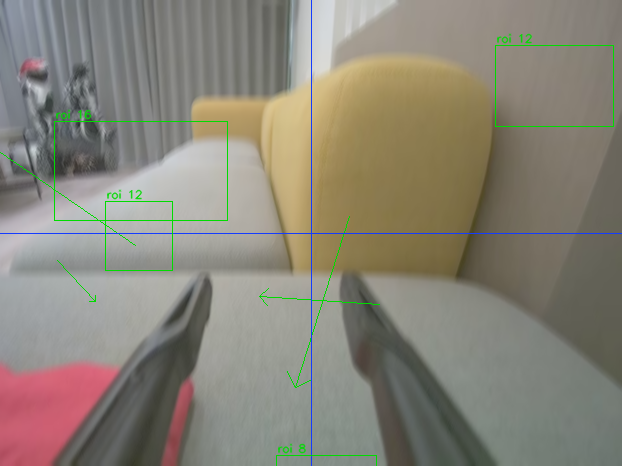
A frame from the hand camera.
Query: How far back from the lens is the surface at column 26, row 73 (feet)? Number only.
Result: 9.0
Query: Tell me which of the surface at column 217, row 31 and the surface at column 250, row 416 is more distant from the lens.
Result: surface at column 217, row 31
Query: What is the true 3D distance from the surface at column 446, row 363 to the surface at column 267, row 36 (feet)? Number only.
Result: 12.3
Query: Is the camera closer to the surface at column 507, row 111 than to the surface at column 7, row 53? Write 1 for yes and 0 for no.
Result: 1
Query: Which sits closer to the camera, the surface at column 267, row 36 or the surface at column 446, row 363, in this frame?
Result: surface at column 446, row 363
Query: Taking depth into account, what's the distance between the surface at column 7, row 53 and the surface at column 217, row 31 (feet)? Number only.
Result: 7.0
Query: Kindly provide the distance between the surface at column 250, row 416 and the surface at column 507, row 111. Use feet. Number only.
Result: 2.0
